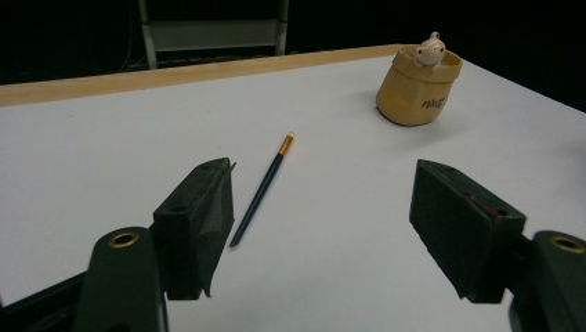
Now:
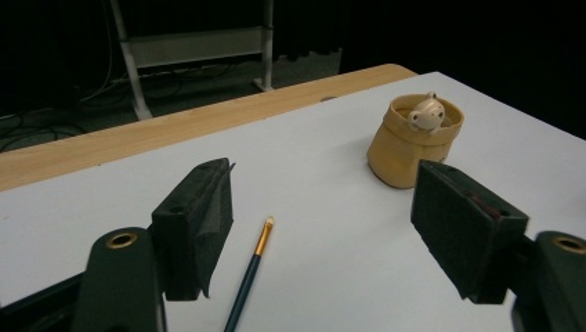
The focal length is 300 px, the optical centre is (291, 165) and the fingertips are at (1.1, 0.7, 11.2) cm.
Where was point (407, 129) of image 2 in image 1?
[412, 66]
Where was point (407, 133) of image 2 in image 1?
[412, 70]
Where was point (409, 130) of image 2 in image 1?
[414, 67]
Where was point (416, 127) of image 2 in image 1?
[420, 64]
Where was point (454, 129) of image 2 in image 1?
[454, 69]
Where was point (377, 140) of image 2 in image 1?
[386, 83]
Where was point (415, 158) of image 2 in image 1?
[418, 95]
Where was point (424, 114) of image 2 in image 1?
[428, 49]
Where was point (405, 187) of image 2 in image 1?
[410, 124]
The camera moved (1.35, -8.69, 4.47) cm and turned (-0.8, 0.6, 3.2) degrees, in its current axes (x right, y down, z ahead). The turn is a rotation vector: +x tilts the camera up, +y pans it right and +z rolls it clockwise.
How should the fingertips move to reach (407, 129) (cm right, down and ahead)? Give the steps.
Same point in image 1: (412, 66)
Lens distortion: small
Corrected for the turn = (412, 66) rotated by (0.8, -0.6, -3.2) degrees = (403, 55)
Disparity in y = 55 - 129 = -74 px
Pixels from centre = 55 - 165 = -110 px
Depth = (focal length * move down - pixels from centre * move ahead) / disparity = (300 * (-8.69) - (-110) * 4.47) / (-74) = (-2607 - (-491.7)) / (-74) = -2115.3 / (-74) = 28.6 cm
Right of the camera = (x - centre x) * depth / focal length = (407 - 291) * 28.6 / 300 = 11.1 cm
Down from the camera = (y - centre y) * depth / focal length = (129 - 165) * 28.6 / 300 = -3.4 cm
Offset = (right, down, depth) - fingertips = (11.1, -3.4, 28.6) - (1.1, 0.7, 11.2) = (10.0, -4.1, 17.4) cm
Between the fingers? no
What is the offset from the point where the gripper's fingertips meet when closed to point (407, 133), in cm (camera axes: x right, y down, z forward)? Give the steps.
Same point in image 1: (412, 70)
Lens distortion: small
Corrected for the turn = (412, 70) rotated by (0.8, -0.6, -3.2) degrees = (403, 59)
Disparity in y = 59 - 133 = -74 px
Pixels from centre = 59 - 165 = -106 px
Depth = (focal length * move down - pixels from centre * move ahead) / disparity = (300 * (-8.69) - (-106) * 4.47) / (-74) = (-2607 - (-473.82)) / (-74) = -2133.18 / (-74) = 28.8 cm
Right of the camera = (x - centre x) * depth / focal length = (407 - 291) * 28.8 / 300 = 11.1 cm
Down from the camera = (y - centre y) * depth / focal length = (133 - 165) * 28.8 / 300 = -3.1 cm
Offset = (right, down, depth) - fingertips = (11.1, -3.1, 28.8) - (1.1, 0.7, 11.2) = (10.0, -3.8, 17.6) cm
Between the fingers? no
